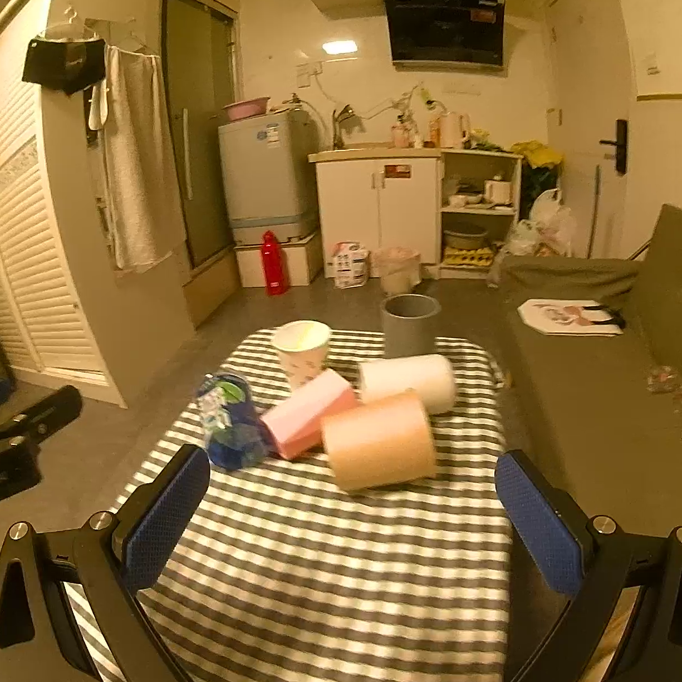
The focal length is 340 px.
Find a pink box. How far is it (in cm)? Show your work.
Pixel: (307, 413)
Edges: (274, 442), (349, 384)
Size in the image = √((349 − 274)² + (442 − 384)²) = 95 px
Physical size ≈ 9.7 cm
Depth = focal length × physical size / size in the image = 340 × 9.7 / 95 = 34.7 cm
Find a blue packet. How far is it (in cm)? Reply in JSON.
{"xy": [231, 421], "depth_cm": 30.9}
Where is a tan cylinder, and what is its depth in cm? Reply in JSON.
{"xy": [379, 441], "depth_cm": 27.6}
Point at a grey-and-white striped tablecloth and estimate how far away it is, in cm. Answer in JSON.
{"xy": [332, 577], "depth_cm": 23.7}
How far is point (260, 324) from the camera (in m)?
1.689
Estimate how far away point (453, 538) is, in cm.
25.7
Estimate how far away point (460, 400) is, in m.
0.408
